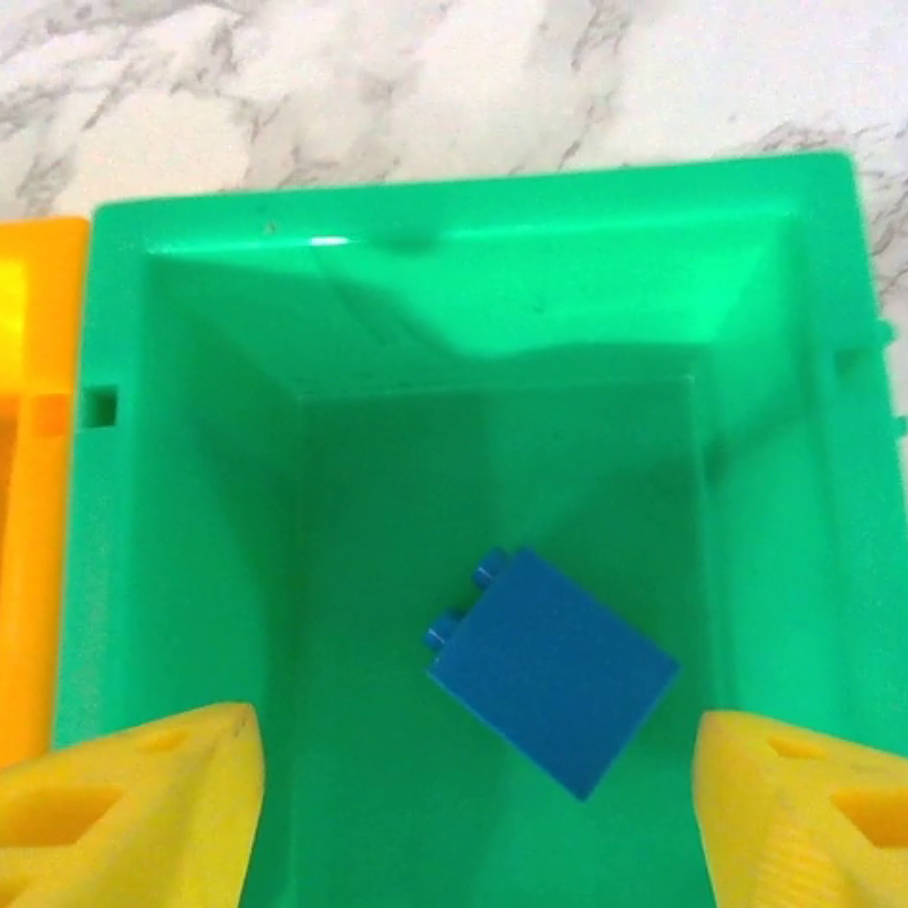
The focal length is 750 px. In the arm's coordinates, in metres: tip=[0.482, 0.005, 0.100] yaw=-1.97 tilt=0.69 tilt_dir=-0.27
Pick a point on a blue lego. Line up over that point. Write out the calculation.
Blue lego: pixel (540, 661)
Where the gripper would land: (508, 716)
Gap right in the image ≈ 0.006 m
Gap up in the image ≈ 0.010 m
Image right, in the arm's axes = (cos(yaw), sin(yaw)) = (cos(-1.97), sin(-1.97)) = (-0.389, -0.921)
Image up, in the arm's axes = (-sin(yaw), cos(yaw)) = (0.921, -0.389)
Move = gap right × image right + gap up × image up = 0.006 × (-0.389, -0.921) + 0.010 × (0.921, -0.389) = (0.007, -0.009) m
New position = tip + move = (0.482, 0.005) + (0.007, -0.009) = (0.489, -0.004) m
Length of the move = √(0.007² + (-0.009)²) = 0.011 m
Lined up to begin with (within 0.02 m)? 0.011 < 0.02, so yes
